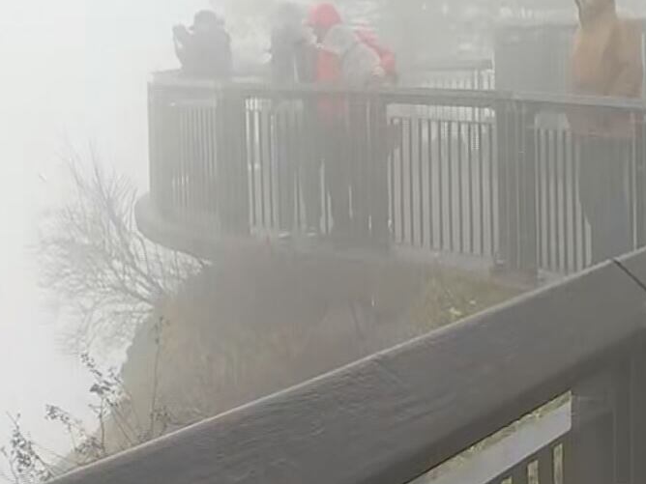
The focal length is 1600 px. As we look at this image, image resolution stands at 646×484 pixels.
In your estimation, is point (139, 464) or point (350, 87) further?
point (350, 87)

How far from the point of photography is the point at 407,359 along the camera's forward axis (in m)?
1.75

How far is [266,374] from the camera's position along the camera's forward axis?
47.7ft

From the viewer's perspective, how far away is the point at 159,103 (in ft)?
44.6

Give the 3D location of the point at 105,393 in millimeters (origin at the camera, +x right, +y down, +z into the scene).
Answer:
(-2178, 1528, 16779)

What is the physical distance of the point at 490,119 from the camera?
8942 millimetres

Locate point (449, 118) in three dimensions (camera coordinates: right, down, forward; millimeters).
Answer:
(739, -727, 9398)

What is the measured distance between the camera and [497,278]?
365 inches

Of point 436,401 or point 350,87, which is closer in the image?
point 436,401

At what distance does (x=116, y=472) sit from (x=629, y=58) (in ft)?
23.5

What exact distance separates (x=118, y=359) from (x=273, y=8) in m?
16.3

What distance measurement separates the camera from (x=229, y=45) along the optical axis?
51.4 feet

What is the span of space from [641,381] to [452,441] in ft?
1.94

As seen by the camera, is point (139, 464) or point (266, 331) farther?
point (266, 331)

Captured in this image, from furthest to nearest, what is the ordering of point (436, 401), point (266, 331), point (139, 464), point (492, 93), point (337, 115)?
point (266, 331) → point (337, 115) → point (492, 93) → point (436, 401) → point (139, 464)

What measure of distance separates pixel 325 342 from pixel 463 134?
3834 millimetres

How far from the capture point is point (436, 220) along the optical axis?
990 cm

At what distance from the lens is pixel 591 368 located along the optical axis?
6.64ft

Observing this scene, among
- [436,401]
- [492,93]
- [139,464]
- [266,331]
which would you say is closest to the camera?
[139,464]

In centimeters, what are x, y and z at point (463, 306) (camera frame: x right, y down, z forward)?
(86, 40, 982)

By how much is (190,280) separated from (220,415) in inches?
593

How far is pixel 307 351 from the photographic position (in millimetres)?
13543

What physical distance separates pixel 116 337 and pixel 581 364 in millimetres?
28636
